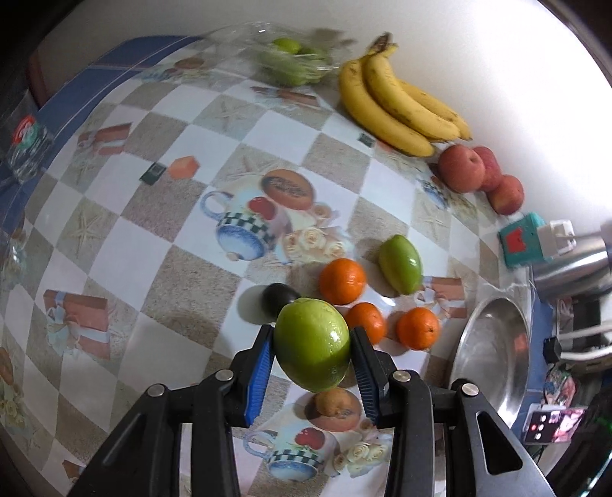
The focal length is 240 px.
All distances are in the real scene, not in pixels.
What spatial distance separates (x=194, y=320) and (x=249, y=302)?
45mm

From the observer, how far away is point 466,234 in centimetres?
26.9

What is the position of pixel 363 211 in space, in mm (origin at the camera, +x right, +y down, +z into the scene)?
(53, -57, 223)

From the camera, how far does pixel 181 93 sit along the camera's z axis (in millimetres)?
197

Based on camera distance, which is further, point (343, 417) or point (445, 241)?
point (445, 241)

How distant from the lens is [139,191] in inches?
6.49

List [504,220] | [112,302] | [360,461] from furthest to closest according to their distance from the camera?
[504,220] > [360,461] > [112,302]

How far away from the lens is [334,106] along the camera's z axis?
0.862 ft

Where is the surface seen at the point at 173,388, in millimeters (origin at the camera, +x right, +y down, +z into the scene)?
(-103, 90, 138)

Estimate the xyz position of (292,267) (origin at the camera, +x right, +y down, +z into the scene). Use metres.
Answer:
(-0.014, -0.001, 0.191)

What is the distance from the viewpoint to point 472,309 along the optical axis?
242mm

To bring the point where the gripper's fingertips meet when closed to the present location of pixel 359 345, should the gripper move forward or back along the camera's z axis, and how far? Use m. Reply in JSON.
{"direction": "back", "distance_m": 0.031}

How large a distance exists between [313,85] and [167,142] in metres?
0.220

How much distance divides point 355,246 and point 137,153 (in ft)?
0.791

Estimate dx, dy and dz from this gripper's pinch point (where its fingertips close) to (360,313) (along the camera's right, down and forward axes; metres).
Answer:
(0.037, -0.003, 0.035)

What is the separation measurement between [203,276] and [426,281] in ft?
0.705

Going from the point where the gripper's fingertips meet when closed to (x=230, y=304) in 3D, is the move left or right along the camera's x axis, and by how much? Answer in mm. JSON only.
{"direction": "left", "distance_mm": 60}

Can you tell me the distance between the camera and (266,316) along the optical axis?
175 mm

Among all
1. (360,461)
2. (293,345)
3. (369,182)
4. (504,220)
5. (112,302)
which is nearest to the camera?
(293,345)

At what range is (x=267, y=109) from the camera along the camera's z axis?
0.223 m

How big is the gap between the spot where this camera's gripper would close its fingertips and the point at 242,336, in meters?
0.063

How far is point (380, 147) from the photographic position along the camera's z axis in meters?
0.258

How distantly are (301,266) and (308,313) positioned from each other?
9.3cm

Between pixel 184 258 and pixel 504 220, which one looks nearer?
pixel 184 258

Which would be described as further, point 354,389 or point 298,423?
point 354,389

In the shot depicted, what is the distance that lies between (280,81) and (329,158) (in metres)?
0.147

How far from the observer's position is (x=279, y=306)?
0.161 metres
